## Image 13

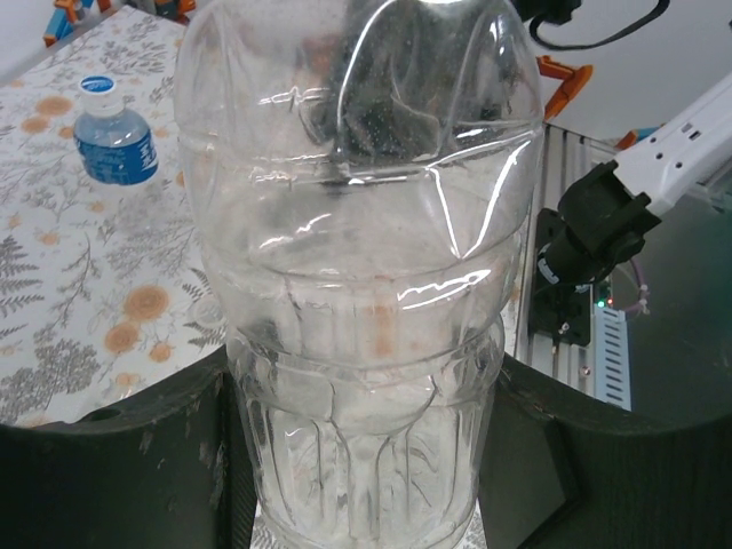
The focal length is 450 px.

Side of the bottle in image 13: left.
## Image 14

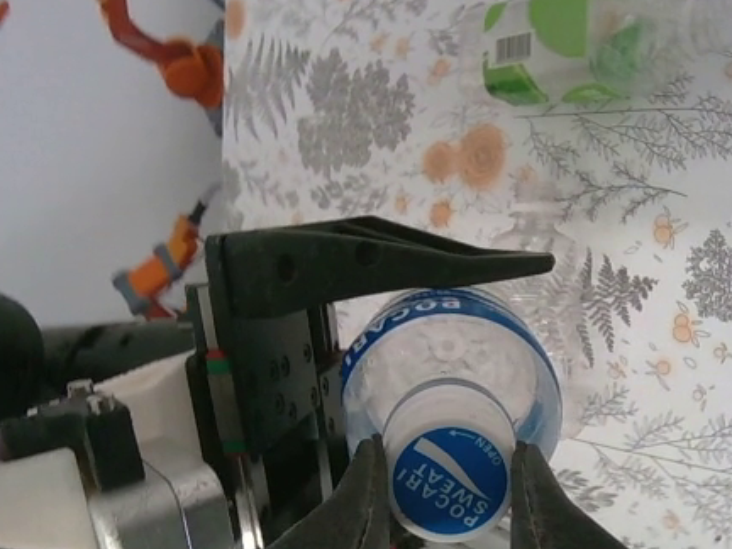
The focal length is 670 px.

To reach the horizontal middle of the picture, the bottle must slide left.
